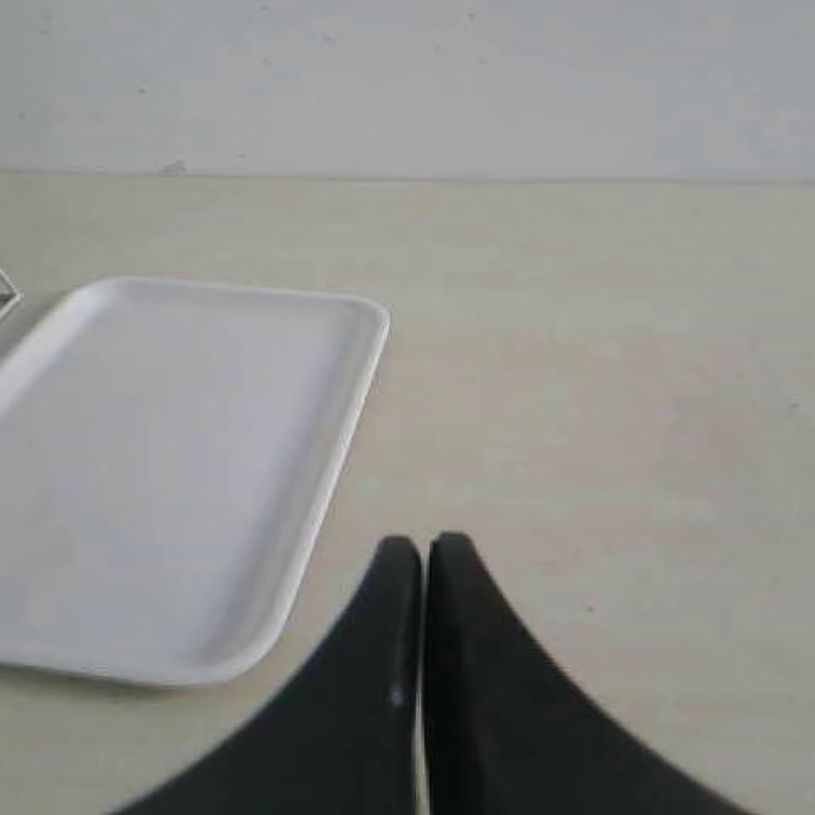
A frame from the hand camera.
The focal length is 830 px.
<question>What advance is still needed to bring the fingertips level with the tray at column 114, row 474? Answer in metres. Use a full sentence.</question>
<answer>The tray at column 114, row 474 lies ahead of the gripper tips, along the gripper axis, by 0.242m.</answer>
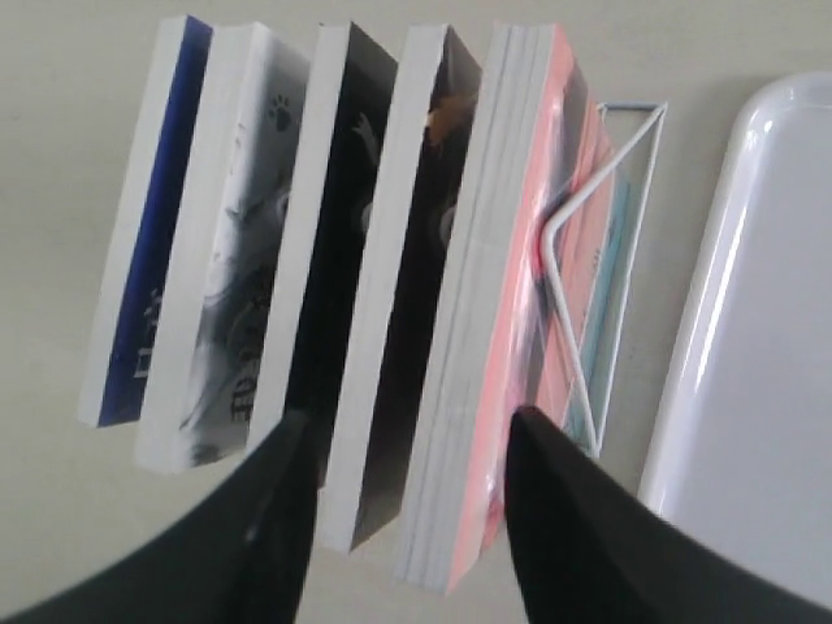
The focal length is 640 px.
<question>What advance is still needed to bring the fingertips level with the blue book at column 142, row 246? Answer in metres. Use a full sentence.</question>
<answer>The blue book at column 142, row 246 lies ahead of the gripper tips, along the gripper axis, by 0.112m.</answer>
